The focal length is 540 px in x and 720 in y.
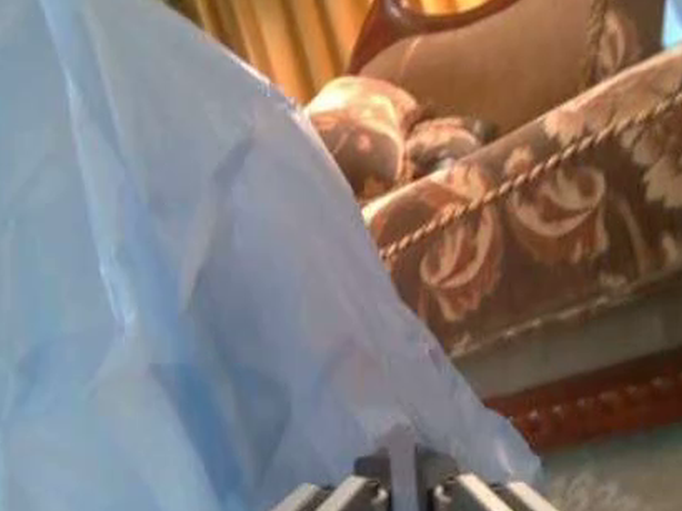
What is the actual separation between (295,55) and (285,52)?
52 mm

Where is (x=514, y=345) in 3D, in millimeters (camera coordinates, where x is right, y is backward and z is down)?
(289, -878, 112)

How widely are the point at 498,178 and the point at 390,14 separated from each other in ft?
3.75

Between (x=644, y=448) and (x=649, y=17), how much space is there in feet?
2.35

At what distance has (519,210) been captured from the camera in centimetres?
78.1

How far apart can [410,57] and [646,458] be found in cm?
117.8

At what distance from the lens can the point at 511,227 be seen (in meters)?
0.79

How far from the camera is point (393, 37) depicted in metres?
1.80

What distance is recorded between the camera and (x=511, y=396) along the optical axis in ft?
2.99

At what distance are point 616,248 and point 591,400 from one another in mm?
223

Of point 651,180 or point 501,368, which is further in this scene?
point 501,368

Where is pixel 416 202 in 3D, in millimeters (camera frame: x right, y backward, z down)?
(125, -885, -65)

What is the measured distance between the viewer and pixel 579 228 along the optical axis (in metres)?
0.74

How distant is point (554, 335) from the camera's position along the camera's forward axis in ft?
2.79

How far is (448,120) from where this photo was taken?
1.54m

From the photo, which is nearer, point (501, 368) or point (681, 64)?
point (681, 64)

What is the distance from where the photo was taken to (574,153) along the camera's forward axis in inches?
29.36

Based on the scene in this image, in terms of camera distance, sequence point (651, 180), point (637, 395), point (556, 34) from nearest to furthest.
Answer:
point (651, 180) < point (637, 395) < point (556, 34)

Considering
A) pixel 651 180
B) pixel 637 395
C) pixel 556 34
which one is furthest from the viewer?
pixel 556 34

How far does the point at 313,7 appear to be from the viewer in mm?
2558

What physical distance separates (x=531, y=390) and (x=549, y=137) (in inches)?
12.66

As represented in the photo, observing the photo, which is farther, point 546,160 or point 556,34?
point 556,34

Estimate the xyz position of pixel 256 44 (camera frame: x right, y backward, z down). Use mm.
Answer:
(-400, -2669, -760)
